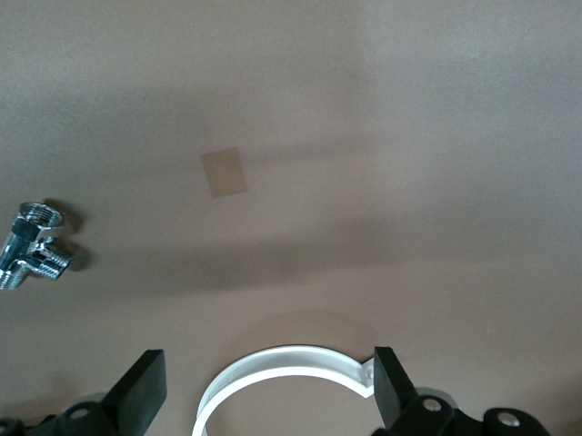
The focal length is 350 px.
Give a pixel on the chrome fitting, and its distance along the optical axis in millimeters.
35,246, 219 millimetres
